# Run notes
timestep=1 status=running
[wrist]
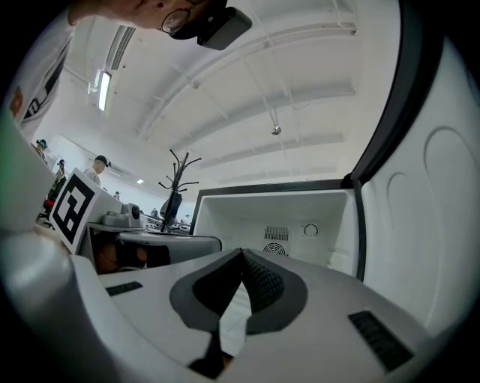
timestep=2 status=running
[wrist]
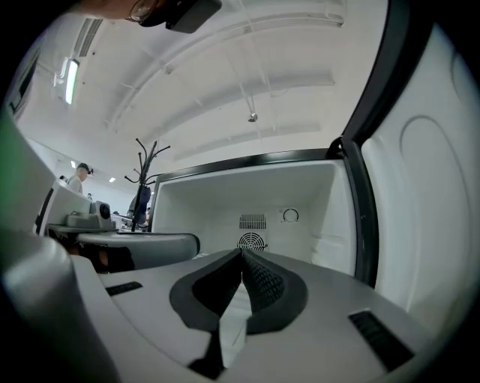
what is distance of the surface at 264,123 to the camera The depth is 2.89 m.
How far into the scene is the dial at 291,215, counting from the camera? The depth is 0.32 m.
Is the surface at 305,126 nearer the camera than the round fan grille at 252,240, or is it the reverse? The round fan grille at 252,240 is closest.
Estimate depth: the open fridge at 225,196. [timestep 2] 0.29 m or so.
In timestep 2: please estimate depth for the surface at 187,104 Roughly 2.34 m.
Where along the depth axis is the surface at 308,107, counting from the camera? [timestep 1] 2.06 m or so.
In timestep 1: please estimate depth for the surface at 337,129 I'd estimate 2.26 m.
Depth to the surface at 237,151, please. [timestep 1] Maybe 3.82 m.
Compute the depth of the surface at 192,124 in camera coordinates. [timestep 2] Somewhere near 2.94 m.
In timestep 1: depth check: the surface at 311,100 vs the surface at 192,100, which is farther The surface at 192,100 is the farther one.
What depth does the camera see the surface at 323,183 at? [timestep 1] That's 0.19 m.
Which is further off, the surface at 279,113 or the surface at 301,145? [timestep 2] The surface at 301,145 is the more distant one.
